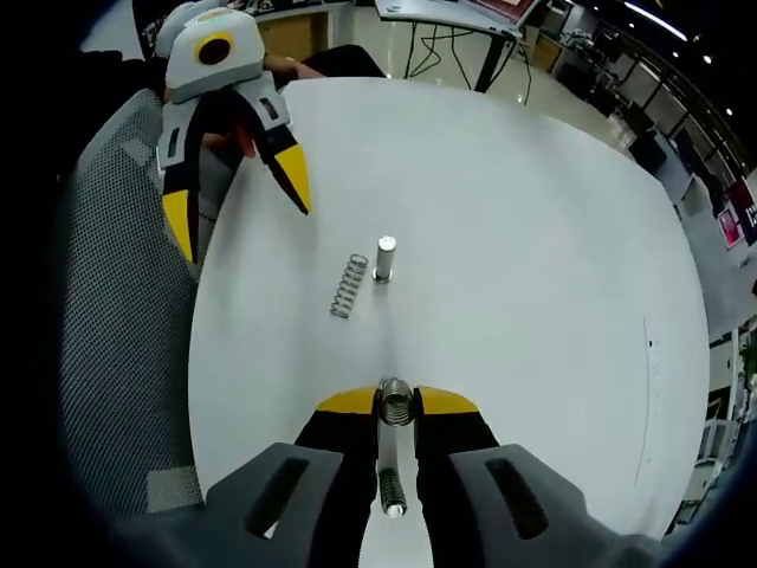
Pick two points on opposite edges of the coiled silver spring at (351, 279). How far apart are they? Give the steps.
True size: about 5.7 cm
Endpoints: (338, 316), (360, 255)
Size in pixels = sqrt((360 - 338)^2 + (316 - 255)^2) = 65 px
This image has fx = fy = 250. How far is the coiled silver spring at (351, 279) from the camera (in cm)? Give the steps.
Depth = focal length * true size / size in pixels = 250 * 5.7 / 65 = 21.9 cm
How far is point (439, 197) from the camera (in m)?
0.252
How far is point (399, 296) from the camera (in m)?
0.209
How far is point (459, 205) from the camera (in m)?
0.250
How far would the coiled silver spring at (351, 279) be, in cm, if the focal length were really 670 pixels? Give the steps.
Depth = focal length * true size / size in pixels = 670 * 5.7 / 65 = 58.8 cm
